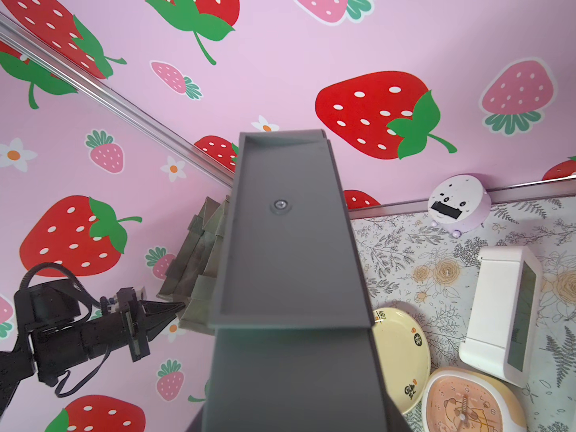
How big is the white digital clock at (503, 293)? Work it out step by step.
Actual size ≈ 13.5 cm
Opposite edges: (491, 375), (511, 246)
Size in pixels = √((511 − 491)² + (375 − 246)²) = 131 px
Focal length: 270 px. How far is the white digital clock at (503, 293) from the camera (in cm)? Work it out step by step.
Distance = focal length × actual size ÷ size in pixels = 270 × 13.5 ÷ 131 = 27.8 cm
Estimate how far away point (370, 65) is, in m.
0.343
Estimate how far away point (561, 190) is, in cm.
36.1
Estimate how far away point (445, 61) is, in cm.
30.3
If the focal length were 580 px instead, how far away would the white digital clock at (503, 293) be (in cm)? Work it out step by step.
Distance = focal length × actual size ÷ size in pixels = 580 × 13.5 ÷ 131 = 59.8 cm
